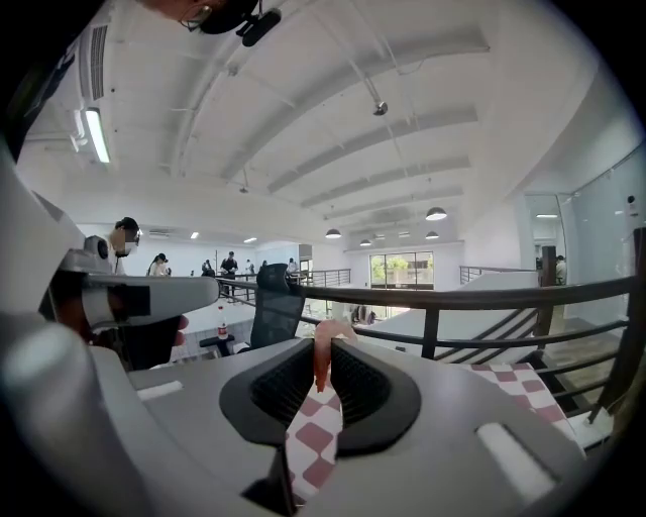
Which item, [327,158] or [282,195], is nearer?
[327,158]

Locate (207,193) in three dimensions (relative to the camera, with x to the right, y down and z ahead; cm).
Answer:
(-295.6, -174.9, 315.8)

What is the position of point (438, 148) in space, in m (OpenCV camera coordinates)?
(2.488, -2.437, 2.373)

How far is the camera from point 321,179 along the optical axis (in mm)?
3957

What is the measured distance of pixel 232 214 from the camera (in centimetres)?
365.9

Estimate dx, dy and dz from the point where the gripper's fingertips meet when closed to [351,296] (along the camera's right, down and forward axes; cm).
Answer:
(15.4, 12.6, 66.3)

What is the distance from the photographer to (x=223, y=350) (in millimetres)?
838

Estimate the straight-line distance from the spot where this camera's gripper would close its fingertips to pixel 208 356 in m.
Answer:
1.17

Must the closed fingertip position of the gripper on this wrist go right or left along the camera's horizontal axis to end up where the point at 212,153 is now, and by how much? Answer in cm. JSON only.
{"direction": "left", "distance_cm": 224.5}

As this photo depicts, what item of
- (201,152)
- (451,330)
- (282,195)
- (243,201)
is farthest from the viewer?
(282,195)

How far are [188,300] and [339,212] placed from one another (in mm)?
5835

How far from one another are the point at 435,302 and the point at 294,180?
4.10 m

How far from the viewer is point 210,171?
2.80 meters

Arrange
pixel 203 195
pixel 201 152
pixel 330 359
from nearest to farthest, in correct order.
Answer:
pixel 330 359 < pixel 201 152 < pixel 203 195

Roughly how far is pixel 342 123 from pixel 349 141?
520mm

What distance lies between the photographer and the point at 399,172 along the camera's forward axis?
3.42 meters

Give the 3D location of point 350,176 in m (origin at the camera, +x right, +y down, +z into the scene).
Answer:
(0.751, -2.337, 3.813)

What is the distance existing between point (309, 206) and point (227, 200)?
266.9 cm

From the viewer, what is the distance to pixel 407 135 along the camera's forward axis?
220.9 centimetres

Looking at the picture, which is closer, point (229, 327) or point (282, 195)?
point (229, 327)

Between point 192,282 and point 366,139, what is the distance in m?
3.56

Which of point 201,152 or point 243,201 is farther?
point 243,201

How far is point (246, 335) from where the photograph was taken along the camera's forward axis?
1.03 m

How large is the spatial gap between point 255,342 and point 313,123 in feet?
10.66

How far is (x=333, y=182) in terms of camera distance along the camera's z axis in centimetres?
412.5

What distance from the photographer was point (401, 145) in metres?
2.51

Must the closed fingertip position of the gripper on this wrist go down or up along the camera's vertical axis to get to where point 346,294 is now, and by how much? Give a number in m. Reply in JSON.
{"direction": "down", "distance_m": 0.119}
